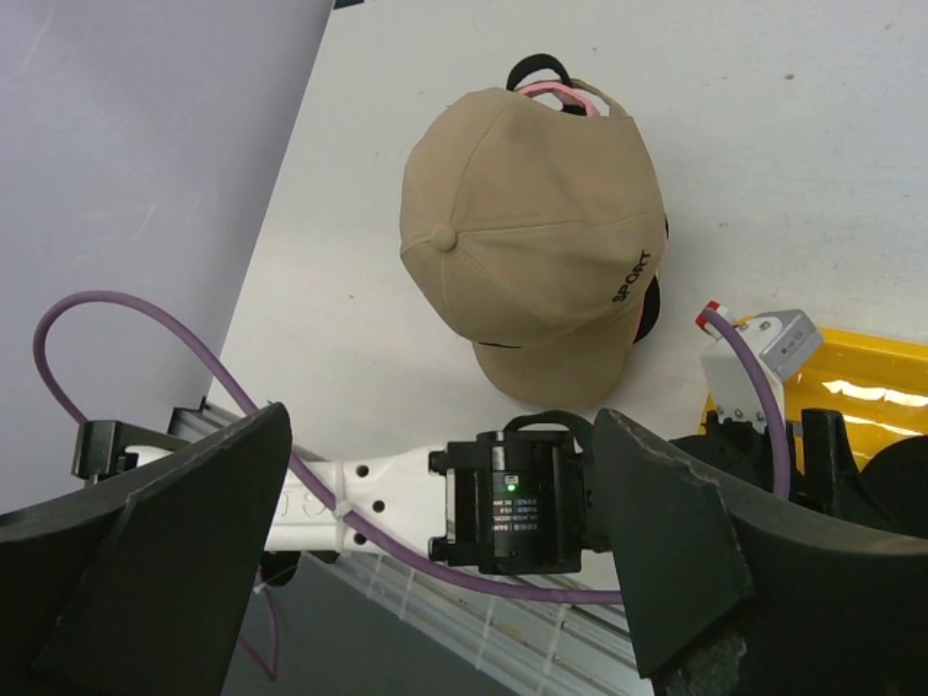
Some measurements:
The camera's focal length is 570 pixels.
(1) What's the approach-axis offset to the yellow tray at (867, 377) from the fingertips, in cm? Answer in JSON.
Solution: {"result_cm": 16.6}
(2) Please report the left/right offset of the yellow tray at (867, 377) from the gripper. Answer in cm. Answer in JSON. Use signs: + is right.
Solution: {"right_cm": 29.8}
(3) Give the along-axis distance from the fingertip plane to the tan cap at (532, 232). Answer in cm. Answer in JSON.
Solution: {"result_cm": 19.3}
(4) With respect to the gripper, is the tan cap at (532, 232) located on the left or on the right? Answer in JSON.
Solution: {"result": "right"}
